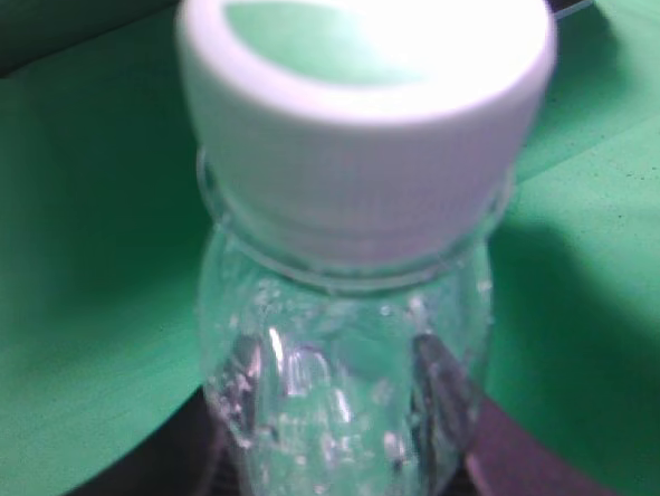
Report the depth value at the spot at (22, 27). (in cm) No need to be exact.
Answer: 55 centimeters.
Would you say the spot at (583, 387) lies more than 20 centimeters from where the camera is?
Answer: Yes.
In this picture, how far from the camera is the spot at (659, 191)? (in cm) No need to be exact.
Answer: 44 centimeters.
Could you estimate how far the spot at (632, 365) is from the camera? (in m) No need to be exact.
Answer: 0.36 meters.
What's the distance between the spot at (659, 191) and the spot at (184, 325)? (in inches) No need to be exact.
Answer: 15 inches.
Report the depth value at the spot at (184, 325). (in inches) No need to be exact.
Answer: 16 inches.
